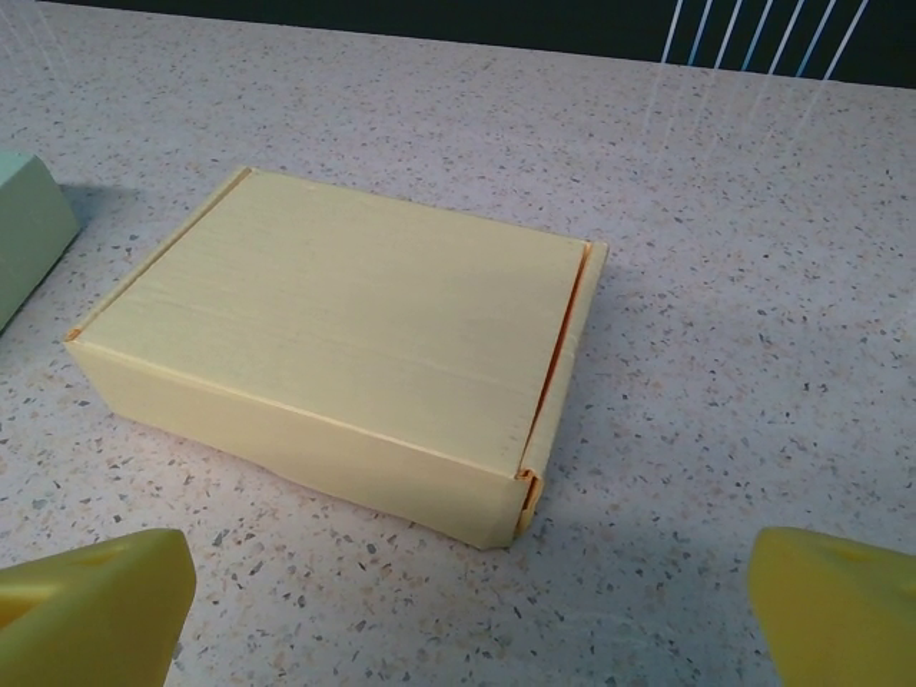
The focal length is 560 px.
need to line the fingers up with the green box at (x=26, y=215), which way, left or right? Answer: Left
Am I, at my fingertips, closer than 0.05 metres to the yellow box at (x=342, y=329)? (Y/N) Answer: N
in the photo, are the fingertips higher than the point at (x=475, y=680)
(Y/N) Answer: Y
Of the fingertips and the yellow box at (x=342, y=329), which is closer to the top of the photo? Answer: The yellow box at (x=342, y=329)
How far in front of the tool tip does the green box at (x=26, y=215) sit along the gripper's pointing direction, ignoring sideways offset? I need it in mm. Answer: 164 millimetres
